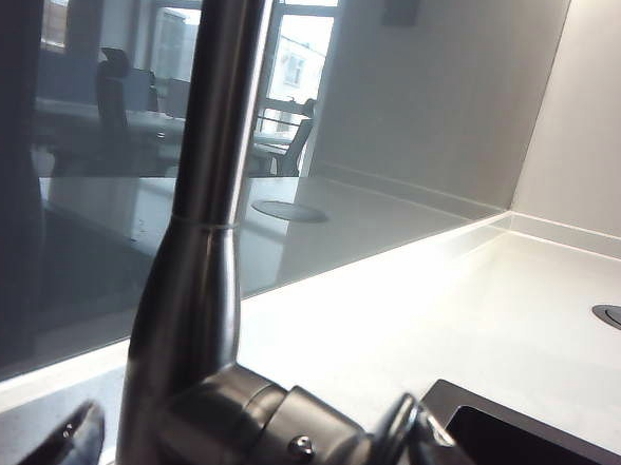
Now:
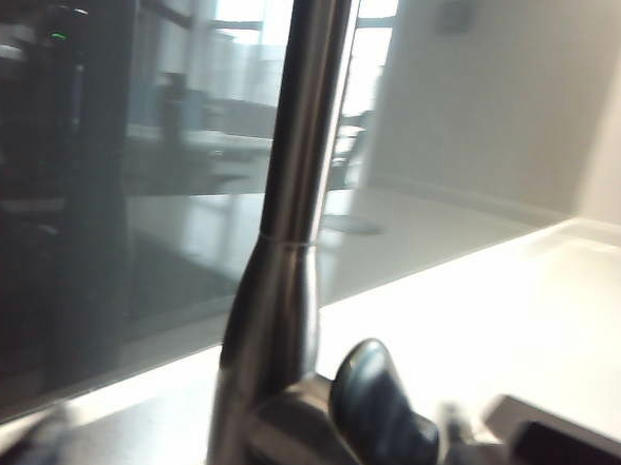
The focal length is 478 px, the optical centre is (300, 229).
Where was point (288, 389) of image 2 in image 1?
[204, 381]
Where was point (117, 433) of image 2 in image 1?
[19, 431]
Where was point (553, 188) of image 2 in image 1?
[489, 179]
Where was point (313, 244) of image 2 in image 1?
[230, 227]
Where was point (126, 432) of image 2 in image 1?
[26, 430]
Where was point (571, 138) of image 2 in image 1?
[507, 132]
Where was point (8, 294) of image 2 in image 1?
out of view
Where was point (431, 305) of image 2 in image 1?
[368, 292]
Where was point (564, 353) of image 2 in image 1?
[493, 339]
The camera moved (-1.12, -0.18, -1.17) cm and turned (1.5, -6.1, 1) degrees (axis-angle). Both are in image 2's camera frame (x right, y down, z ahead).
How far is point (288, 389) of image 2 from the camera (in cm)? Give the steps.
Match in image 1: (204, 381)
Lens distortion: small
With the camera's turn undone = (204, 381) rotated by (-1.5, 6.1, -1) degrees = (258, 394)
Disparity in x = 258 − 288 = -30 px
Pixels from centre = 258 − 300 = -42 px
Depth = (focal length × move right − pixels from centre × move ahead) / disparity = (478 × (-1.12) − (-42) × (-1.17)) / (-30) = (-535.36 − 49.14) / (-30) = -584.5 / (-30) = 19.5 cm
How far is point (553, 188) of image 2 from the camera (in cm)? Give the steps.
Match in image 1: (489, 179)
Lens distortion: small
With the camera's turn undone = (489, 179) rotated by (-1.5, 6.1, -1) degrees = (549, 186)
Disparity in x = 549 − 553 = -4 px, too small to triangulate
Estimated depth ≈ 87.6 cm
